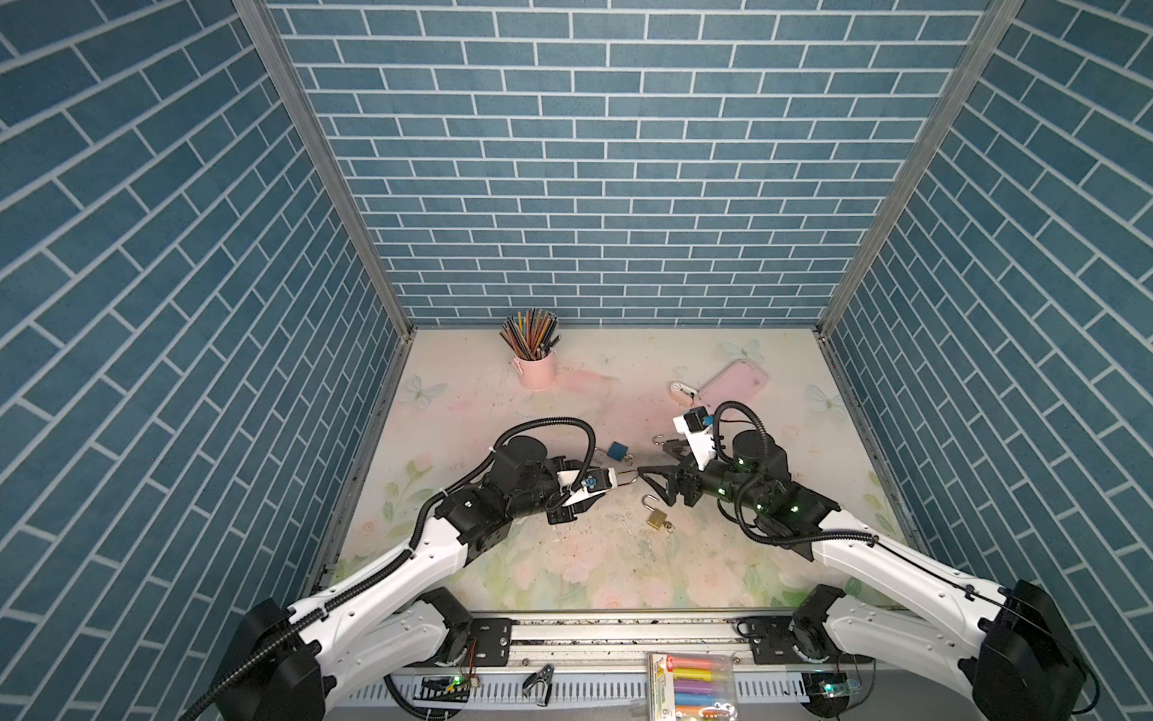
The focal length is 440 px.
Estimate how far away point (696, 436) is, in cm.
67.9
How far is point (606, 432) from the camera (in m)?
1.025
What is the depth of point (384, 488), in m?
0.938
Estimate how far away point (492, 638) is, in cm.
75.2
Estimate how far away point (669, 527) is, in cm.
87.9
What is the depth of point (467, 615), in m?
0.667
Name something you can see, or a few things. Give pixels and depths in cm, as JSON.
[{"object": "pink pencil cup", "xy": [538, 375], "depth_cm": 105.6}, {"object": "large brass padlock", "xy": [656, 517], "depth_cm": 88.6}, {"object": "white small device", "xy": [676, 386], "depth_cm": 107.8}, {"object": "black metal clip", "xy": [547, 670], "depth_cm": 71.7}]
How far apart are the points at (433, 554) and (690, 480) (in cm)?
37.0
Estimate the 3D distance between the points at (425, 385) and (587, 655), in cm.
70.4
